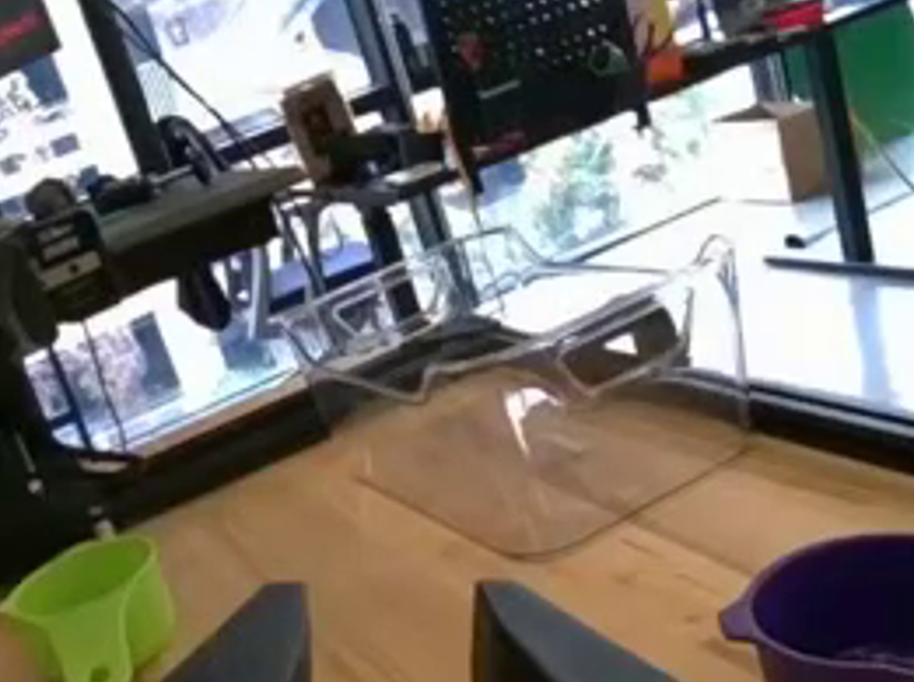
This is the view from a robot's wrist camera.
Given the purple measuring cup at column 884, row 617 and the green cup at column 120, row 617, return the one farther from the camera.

green cup

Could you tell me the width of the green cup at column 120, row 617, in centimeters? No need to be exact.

7

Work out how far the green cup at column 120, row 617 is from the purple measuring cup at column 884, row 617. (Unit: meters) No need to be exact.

0.33

